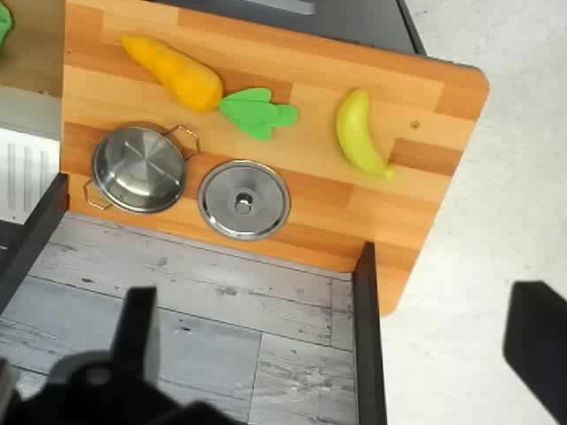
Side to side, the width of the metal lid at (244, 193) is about 96 millimeters.
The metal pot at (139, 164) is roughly 96 millimeters across.
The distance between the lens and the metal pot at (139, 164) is 666 millimeters.
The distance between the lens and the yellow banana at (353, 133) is 594 millimeters.
